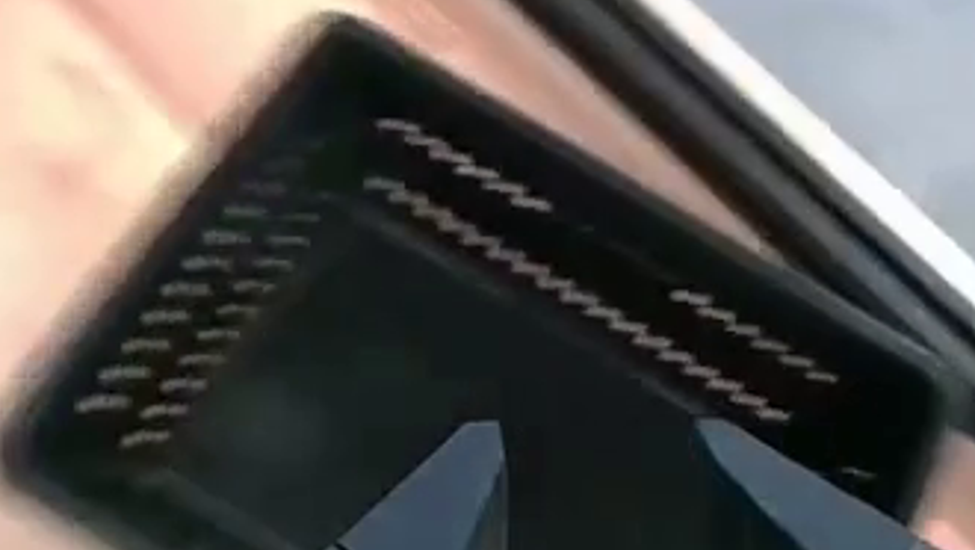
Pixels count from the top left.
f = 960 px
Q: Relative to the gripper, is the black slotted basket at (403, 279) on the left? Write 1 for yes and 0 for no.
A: 1
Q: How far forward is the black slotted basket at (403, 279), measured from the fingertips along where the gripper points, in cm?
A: To be level with the black slotted basket at (403, 279), the gripper must still advance 14.1 cm.
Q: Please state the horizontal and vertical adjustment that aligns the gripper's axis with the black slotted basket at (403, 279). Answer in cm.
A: To center the black slotted basket at (403, 279) on the tool axis, the gripper moves 4.0 cm left and 2.7 cm down.
